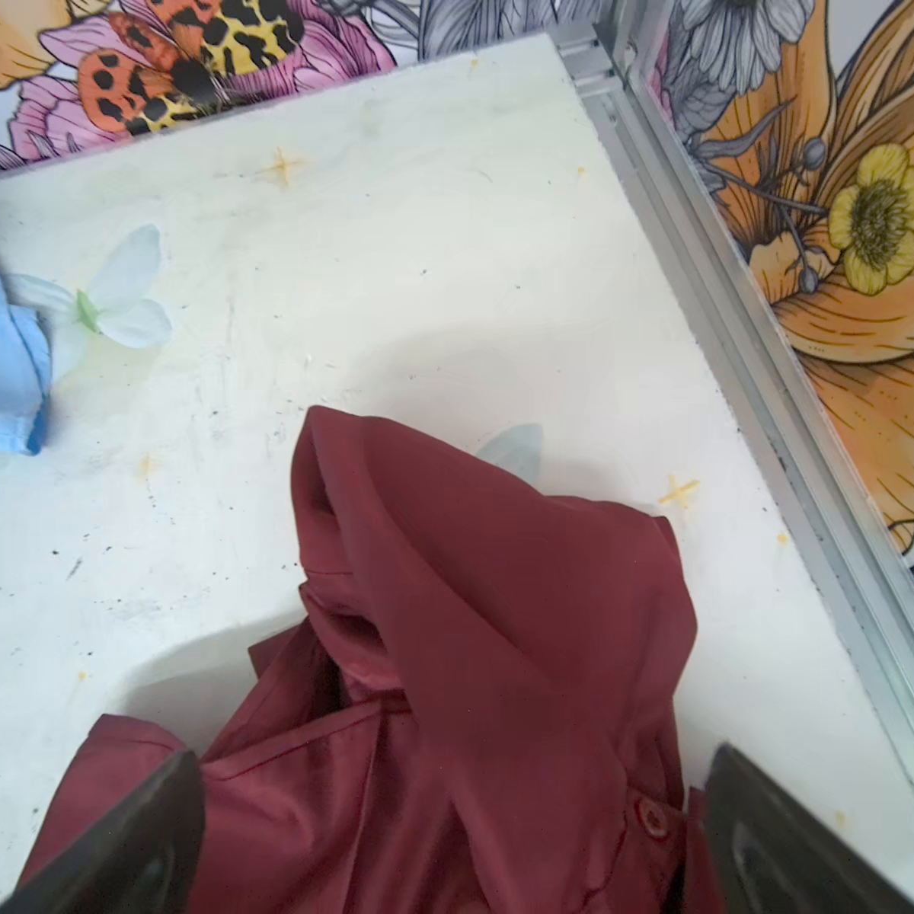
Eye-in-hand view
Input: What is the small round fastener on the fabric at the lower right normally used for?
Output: It is used to hold two parts of a garment closed.
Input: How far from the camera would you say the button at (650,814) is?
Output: 175mm.
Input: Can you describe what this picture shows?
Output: A crumpled dark red garment lies on a white surface with faint flower patterns, next to metal-framed panels covered in colourful floral prints, with gripper fingers at the bottom.
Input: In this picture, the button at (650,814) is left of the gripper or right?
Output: Right.
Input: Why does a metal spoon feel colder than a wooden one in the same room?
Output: Metal conducts heat away from your hand faster than wood does.
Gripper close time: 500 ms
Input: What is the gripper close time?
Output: 500 ms
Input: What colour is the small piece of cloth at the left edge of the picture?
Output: Light blue
